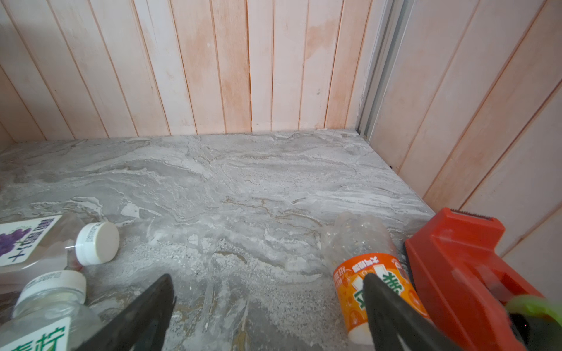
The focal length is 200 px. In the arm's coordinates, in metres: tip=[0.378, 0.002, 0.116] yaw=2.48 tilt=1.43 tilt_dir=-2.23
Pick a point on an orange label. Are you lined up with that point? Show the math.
Orange label: pixel (383, 265)
Spot straight below the gripper: below the image
Offset right in the image: about 0.090 m
Offset up in the image: about 0.036 m
Image right, in the arm's axes = (cos(yaw), sin(yaw)) = (cos(2.48), sin(2.48)) = (-0.789, 0.614)
Image up, in the arm's axes = (-sin(yaw), cos(yaw)) = (-0.614, -0.789)
Move = offset right * image right + offset up * image up = 0.090 * (-0.789, 0.614) + 0.036 * (-0.614, -0.789) = (-0.093, 0.027) m
Target = tip + move = (0.378, 0.002) + (-0.093, 0.027) = (0.285, 0.029) m
Distance to move = sqrt((-0.093)^2 + 0.027^2) = 0.097 m
Lined up (within 0.02 m)? 0.097 >= 0.02, so no
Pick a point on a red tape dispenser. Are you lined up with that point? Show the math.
Red tape dispenser: pixel (465, 280)
Spot straight below the gripper: below the image
Offset right in the image: about 0.140 m
Offset up in the image: about 0.023 m
Image right, in the arm's axes = (cos(yaw), sin(yaw)) = (cos(2.48), sin(2.48)) = (-0.789, 0.614)
Image up, in the arm's axes = (-sin(yaw), cos(yaw)) = (-0.614, -0.789)
Move = offset right * image right + offset up * image up = 0.140 * (-0.789, 0.614) + 0.023 * (-0.614, -0.789) = (-0.125, 0.068) m
Target = tip + move = (0.378, 0.002) + (-0.125, 0.068) = (0.253, 0.070) m
Distance to move = sqrt((-0.125)^2 + 0.068^2) = 0.142 m
Lined up (within 0.02 m)? 0.142 >= 0.02, so no
